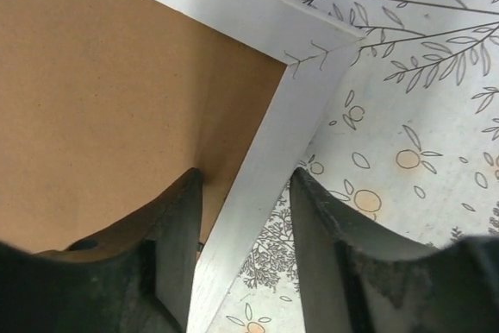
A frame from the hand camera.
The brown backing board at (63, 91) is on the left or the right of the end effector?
My answer: left.

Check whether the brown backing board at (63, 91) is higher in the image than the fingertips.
Yes.

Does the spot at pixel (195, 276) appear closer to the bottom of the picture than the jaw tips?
Yes.

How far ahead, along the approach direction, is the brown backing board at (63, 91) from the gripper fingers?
3.5 centimeters in the pointing direction.

